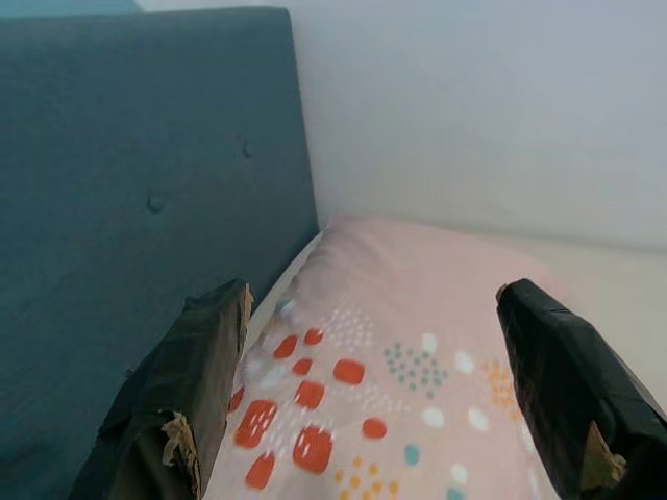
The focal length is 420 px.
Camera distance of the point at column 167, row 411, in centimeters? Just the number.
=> 6.3
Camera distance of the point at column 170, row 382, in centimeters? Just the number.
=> 6.8
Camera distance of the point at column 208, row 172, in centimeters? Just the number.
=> 61.6
